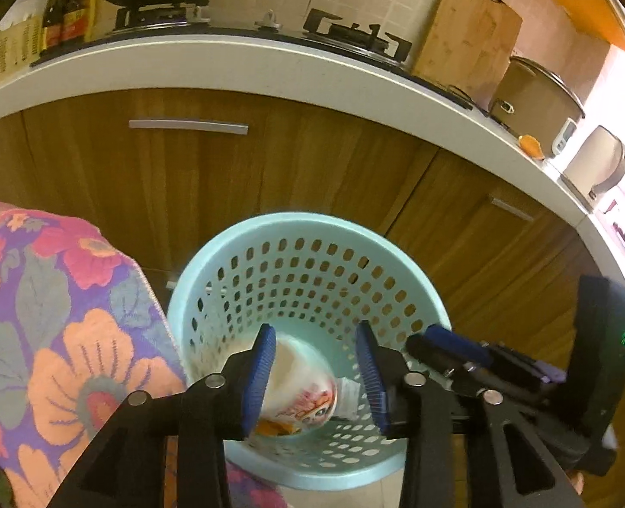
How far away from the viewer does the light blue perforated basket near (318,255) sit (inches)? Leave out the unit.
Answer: 13.0
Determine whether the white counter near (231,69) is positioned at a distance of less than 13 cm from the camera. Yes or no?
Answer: No.
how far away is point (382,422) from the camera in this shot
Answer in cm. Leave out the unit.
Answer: 6.4
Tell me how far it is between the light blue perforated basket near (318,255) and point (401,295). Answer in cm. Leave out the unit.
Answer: 11.4
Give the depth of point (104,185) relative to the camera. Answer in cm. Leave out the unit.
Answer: 29.0
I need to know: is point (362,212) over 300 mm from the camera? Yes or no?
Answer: Yes.
